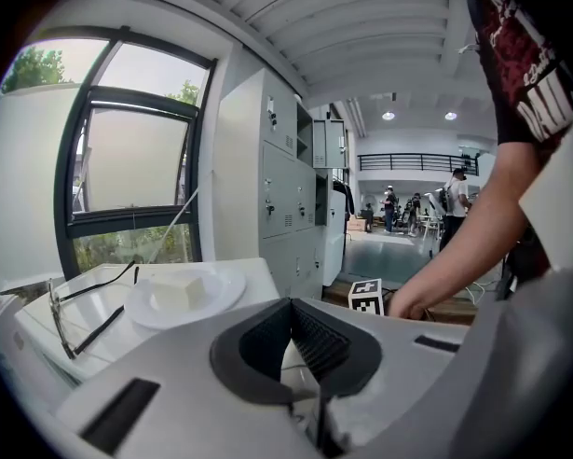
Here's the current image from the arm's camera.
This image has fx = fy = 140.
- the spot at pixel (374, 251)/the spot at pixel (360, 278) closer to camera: The spot at pixel (360, 278)
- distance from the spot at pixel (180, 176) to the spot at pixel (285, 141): 980 millimetres
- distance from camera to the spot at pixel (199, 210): 935 millimetres
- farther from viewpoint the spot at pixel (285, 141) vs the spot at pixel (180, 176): The spot at pixel (180, 176)
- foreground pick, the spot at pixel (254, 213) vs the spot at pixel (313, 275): The spot at pixel (254, 213)
